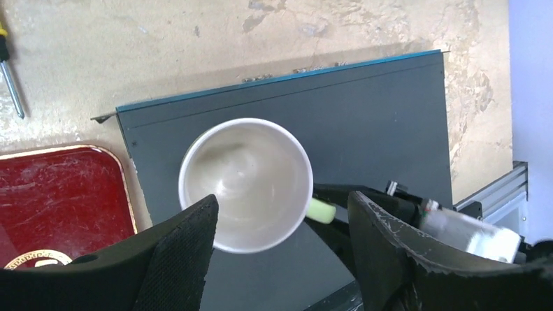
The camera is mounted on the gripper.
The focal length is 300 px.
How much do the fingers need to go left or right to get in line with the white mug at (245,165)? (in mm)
31 mm left
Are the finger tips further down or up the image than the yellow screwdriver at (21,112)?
Down
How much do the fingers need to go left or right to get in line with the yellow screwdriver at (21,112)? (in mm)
232 mm left
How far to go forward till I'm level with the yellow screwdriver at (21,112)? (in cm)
Around 11.2 cm
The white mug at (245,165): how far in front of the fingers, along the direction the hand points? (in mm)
Around 53 mm
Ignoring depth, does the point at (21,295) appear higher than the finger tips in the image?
No
